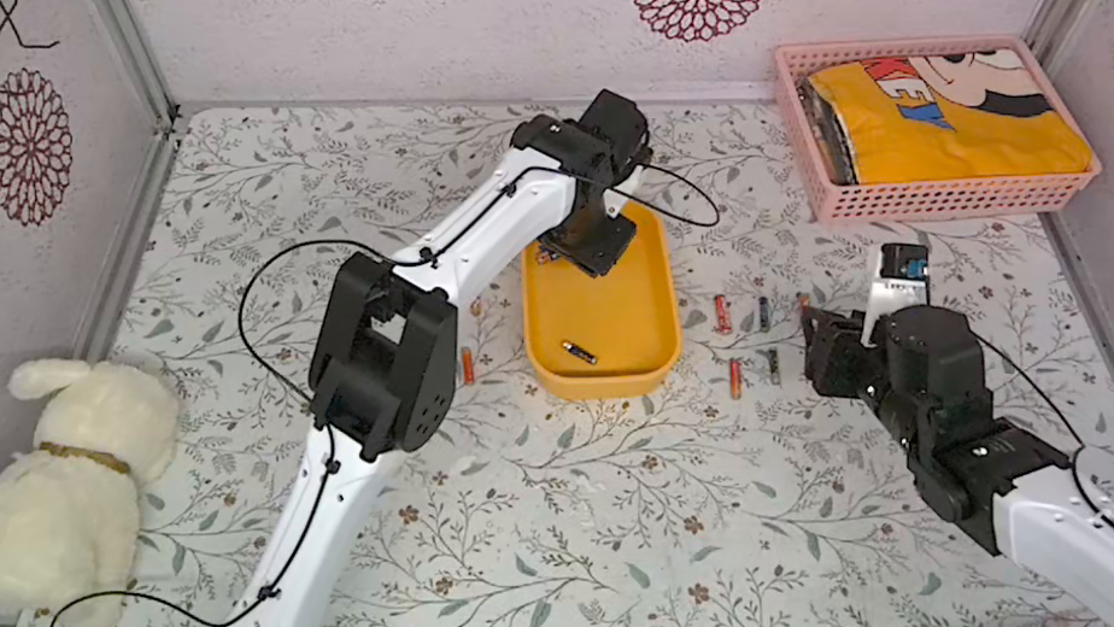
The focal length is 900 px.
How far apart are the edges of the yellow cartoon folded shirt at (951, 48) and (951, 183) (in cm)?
22.1
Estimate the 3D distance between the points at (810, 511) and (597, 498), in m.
0.211
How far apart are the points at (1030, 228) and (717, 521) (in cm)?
56.3
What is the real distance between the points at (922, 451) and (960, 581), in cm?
27.6
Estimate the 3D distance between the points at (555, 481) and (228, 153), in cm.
62.4
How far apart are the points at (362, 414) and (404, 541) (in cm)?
29.0
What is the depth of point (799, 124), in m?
1.117
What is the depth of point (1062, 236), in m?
1.164
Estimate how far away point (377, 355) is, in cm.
65.7
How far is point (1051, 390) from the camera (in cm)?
97.2
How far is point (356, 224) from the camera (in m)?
1.121
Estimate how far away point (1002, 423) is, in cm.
67.6
